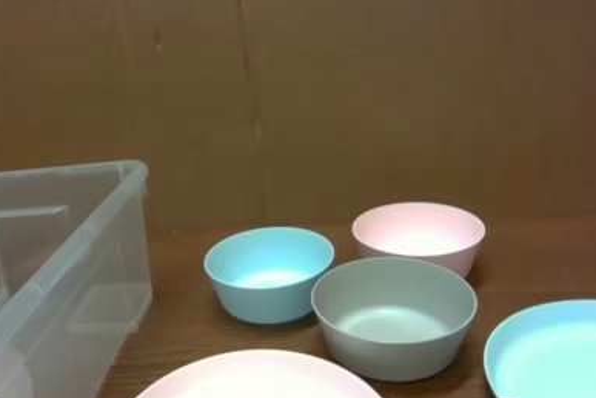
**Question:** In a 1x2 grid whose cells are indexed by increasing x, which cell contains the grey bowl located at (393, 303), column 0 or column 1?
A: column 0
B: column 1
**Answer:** B

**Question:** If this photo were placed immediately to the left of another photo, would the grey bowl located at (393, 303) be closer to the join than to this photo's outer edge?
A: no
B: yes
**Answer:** B

